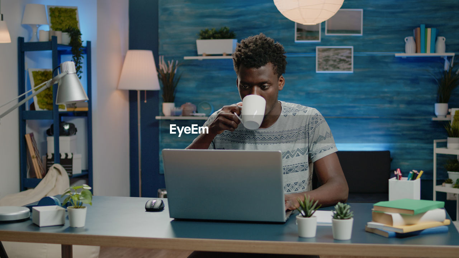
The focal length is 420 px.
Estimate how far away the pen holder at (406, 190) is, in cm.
130.0
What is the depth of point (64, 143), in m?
3.152
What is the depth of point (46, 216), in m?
1.176
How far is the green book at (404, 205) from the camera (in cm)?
109.2
